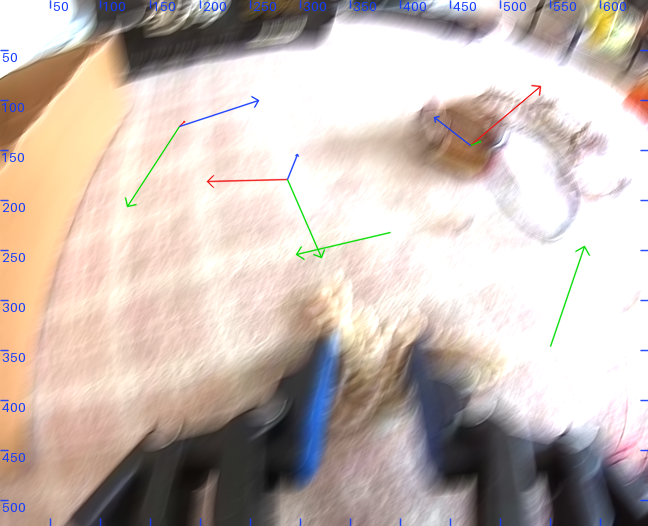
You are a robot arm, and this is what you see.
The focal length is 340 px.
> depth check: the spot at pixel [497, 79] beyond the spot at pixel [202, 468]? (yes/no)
yes
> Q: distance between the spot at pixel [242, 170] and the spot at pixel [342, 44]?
0.217 meters
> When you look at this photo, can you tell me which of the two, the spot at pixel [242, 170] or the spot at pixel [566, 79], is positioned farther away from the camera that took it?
the spot at pixel [566, 79]
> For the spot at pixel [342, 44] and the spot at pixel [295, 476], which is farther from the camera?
the spot at pixel [342, 44]
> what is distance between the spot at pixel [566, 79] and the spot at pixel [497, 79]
0.161 meters
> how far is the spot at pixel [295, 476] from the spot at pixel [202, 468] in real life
0.023 meters
